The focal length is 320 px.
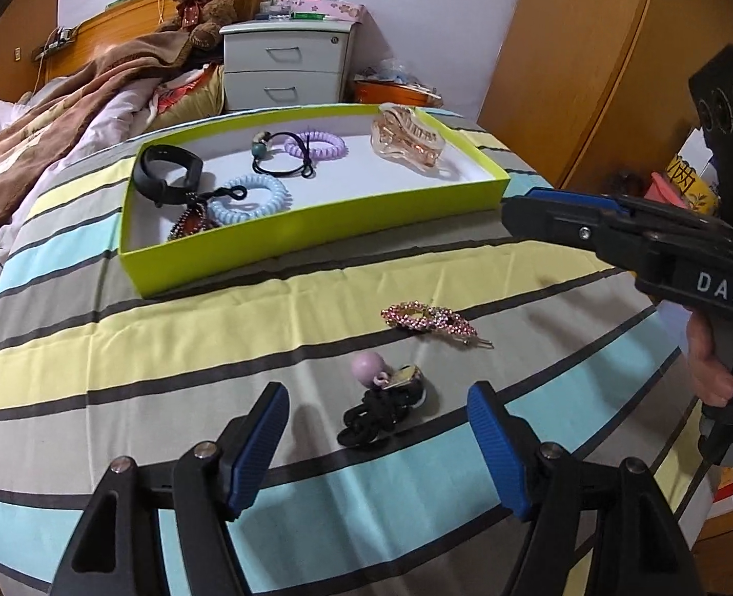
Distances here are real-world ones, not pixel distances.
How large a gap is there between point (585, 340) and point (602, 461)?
0.278 feet

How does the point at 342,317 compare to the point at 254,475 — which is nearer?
the point at 254,475

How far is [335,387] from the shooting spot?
13.8cm

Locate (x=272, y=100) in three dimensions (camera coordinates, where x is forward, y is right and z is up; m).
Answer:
(0.840, -0.305, 0.634)

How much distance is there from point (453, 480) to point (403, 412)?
0.041 meters

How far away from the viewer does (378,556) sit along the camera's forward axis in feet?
0.309

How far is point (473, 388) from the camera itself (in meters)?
0.108

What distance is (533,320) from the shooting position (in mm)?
180

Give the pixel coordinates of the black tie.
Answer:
(381,410)

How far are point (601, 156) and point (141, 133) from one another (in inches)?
44.24

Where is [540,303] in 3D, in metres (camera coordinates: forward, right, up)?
(0.190, 0.118, -0.003)

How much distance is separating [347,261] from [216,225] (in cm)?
8.8

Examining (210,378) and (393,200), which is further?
(393,200)

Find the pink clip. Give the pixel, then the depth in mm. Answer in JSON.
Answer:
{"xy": [427, 319], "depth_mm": 156}

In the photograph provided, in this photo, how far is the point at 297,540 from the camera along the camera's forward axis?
0.095 meters

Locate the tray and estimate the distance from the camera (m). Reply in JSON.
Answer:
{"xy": [325, 227], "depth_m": 0.177}

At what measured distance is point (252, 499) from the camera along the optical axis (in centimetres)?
7.1

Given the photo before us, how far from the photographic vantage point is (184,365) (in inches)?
5.14

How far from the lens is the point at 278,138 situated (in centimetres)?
25.7
